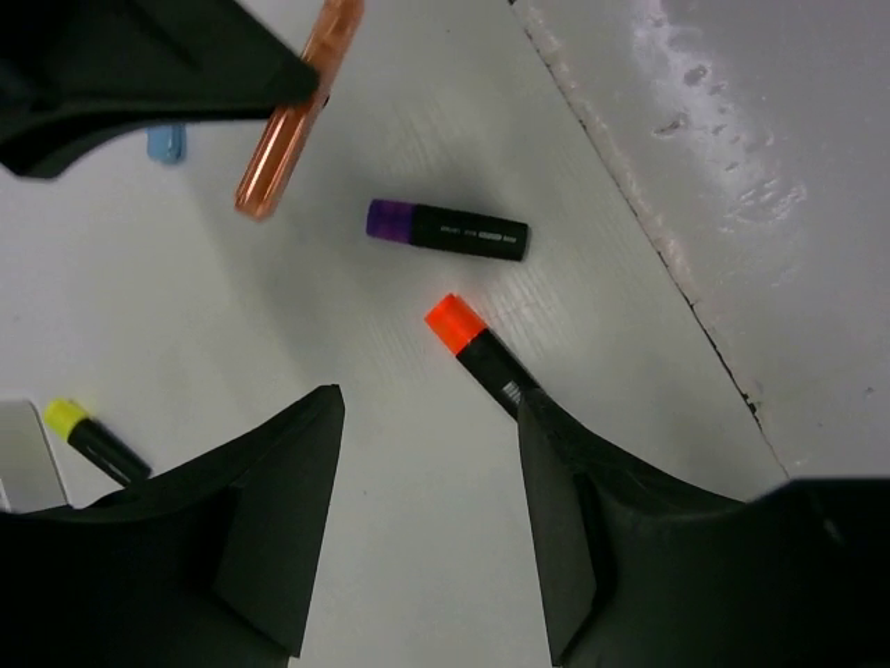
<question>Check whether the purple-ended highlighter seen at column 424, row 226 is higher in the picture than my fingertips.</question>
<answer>Yes.</answer>
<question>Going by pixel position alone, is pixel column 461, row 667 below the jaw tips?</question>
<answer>Yes.</answer>
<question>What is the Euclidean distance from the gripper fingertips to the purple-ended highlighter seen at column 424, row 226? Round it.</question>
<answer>Approximately 22 cm.</answer>
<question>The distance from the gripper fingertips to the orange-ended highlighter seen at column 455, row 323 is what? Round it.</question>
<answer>Something like 19 cm.</answer>
